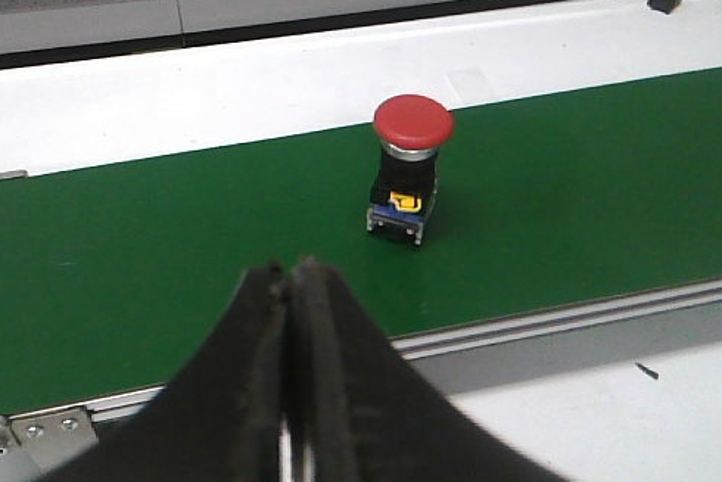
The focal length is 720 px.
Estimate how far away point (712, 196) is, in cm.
40.0
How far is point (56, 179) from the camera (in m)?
0.43
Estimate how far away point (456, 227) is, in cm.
39.2
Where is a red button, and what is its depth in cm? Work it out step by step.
Location: (410, 121)
Endpoints: (373, 122), (453, 122)
Apparent size = 453 - 373 = 80 px
Physical size ≈ 3.7 cm
Depth = focal length · physical size / apparent size = 720 · 3.7 / 80 = 33.3 cm
